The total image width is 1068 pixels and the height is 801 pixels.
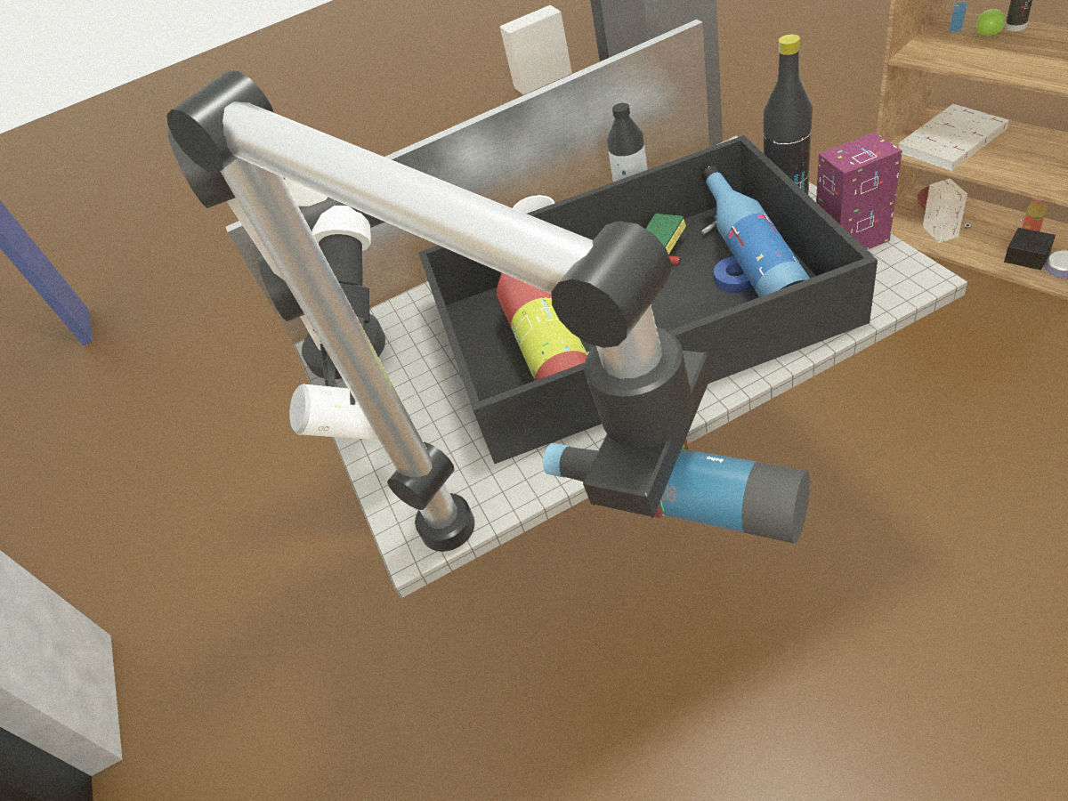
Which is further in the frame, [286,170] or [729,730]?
[729,730]

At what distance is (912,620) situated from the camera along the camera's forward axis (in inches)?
66.07

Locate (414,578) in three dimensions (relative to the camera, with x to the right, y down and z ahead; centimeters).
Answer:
(-16.0, 23.9, 107.6)

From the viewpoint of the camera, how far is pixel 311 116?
3906 mm

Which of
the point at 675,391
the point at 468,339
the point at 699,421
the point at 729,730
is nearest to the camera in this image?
the point at 675,391

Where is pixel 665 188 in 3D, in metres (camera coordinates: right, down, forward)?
(0.230, -0.372, 1.410)

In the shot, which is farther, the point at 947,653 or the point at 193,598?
the point at 193,598

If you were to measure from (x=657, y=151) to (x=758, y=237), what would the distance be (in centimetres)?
54.3

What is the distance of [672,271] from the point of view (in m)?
1.376

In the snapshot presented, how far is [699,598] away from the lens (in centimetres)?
181.0

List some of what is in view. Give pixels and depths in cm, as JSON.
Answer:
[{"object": "bottle", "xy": [716, 490], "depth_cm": 65.5}]

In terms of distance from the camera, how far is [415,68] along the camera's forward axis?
4028 mm

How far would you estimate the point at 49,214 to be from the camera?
12.437ft

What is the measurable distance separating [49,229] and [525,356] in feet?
11.120

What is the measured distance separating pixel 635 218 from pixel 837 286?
1.388ft

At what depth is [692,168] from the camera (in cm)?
139.9

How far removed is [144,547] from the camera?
226.1 centimetres

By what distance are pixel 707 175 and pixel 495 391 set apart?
520 millimetres
